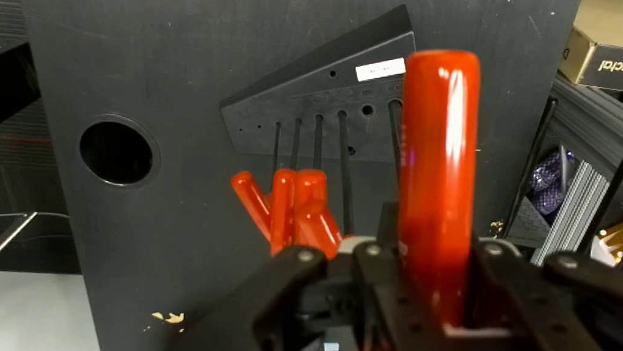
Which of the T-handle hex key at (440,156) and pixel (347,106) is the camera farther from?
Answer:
Pixel (347,106).
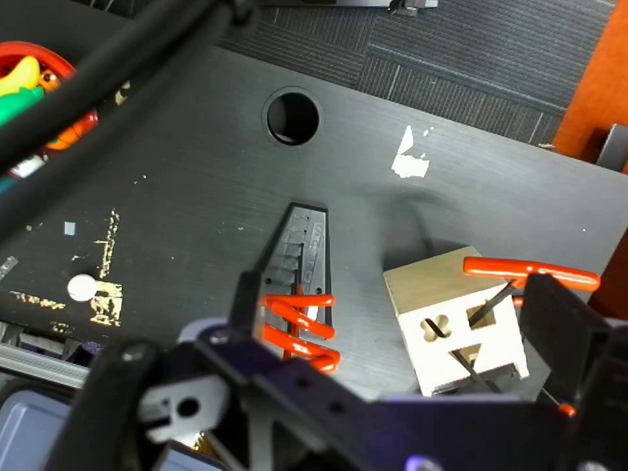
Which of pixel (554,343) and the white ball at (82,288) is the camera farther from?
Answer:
The white ball at (82,288).
